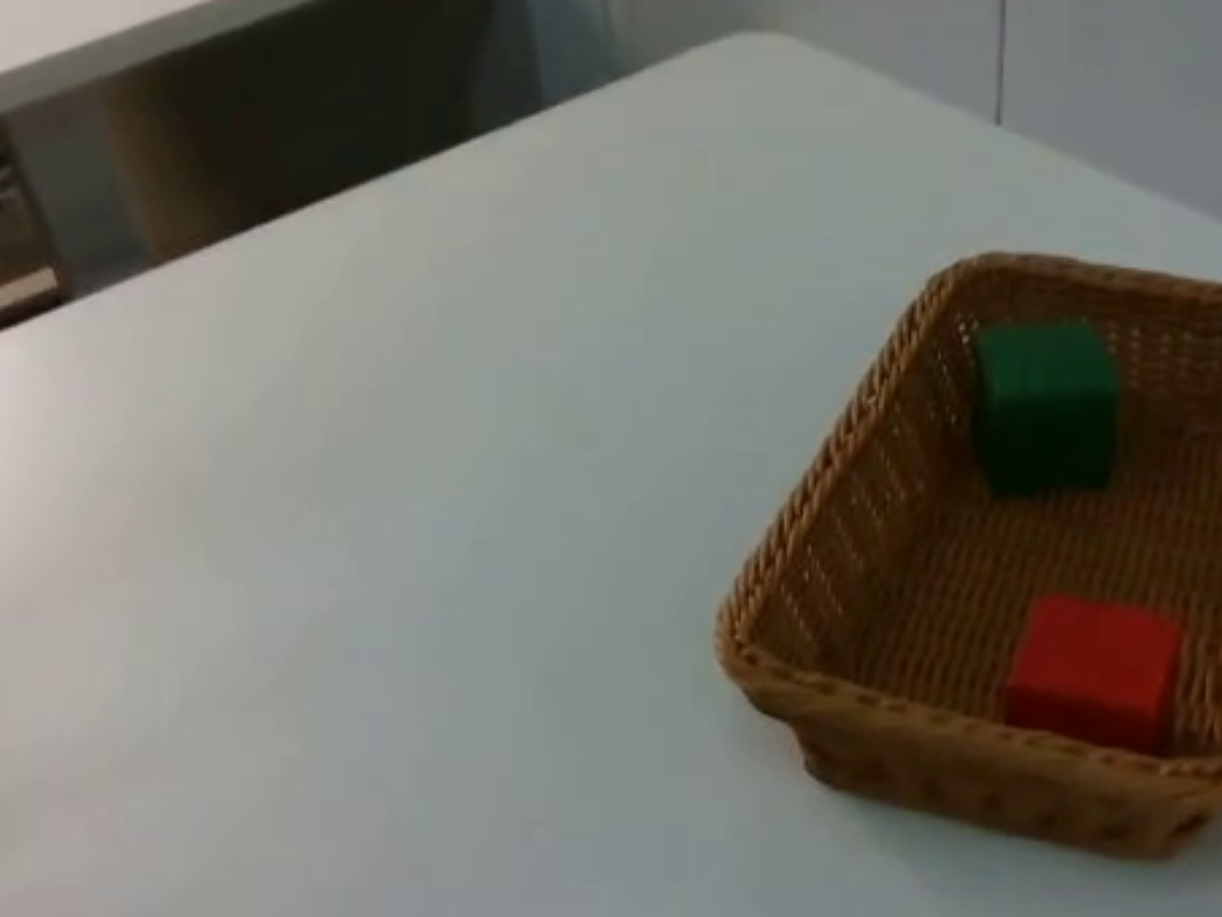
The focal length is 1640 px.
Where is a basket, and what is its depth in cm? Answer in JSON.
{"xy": [871, 620], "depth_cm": 63.1}
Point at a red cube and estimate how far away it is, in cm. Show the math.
Position in the image: (1093, 664)
Edges: (1015, 657), (1175, 686)
Size in pixels = √((1175 - 1015)² + (686 - 657)²) = 163 px
True size ≈ 5.1 cm
Depth = focal length × true size / size in pixels = 1640 × 5.1 / 163 = 51.3 cm
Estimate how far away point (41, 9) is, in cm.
107.4
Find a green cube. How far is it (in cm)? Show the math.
Position in the image: (1047, 377)
Edges: (1046, 325), (1046, 490)
Size in pixels = 490 - 325 = 165 px
True size ≈ 6.7 cm
Depth = focal length × true size / size in pixels = 1640 × 6.7 / 165 = 66.6 cm
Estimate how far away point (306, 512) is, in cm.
72.2
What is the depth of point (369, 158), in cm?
128.4
